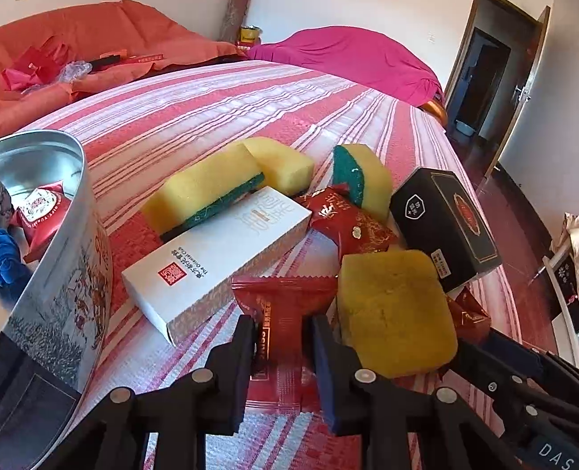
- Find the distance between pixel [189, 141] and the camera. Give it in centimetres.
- Around 29.3 cm.
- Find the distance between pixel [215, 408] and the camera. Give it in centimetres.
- Around 6.3 cm.
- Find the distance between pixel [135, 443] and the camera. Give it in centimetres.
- Around 4.9 cm.
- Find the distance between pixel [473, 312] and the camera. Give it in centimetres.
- Around 14.4 cm.
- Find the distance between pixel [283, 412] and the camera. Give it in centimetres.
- Around 9.8 cm.
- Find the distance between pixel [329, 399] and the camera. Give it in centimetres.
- Around 7.1 cm.
